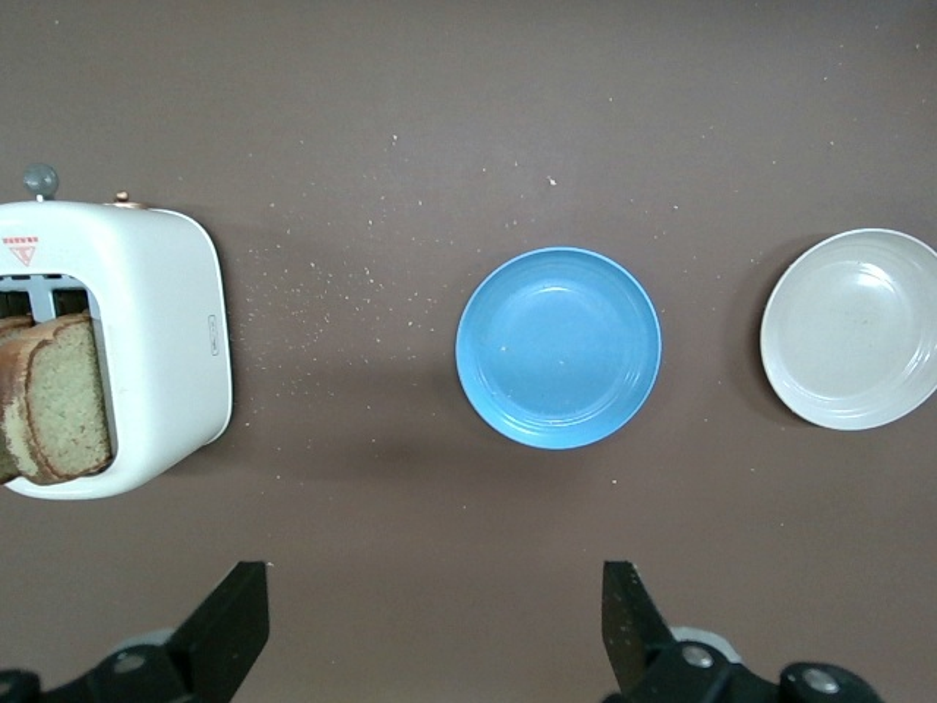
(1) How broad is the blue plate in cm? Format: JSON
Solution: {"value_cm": 19.8}
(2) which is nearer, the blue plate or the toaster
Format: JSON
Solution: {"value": "toaster"}
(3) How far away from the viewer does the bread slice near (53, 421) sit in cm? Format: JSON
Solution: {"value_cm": 36.5}
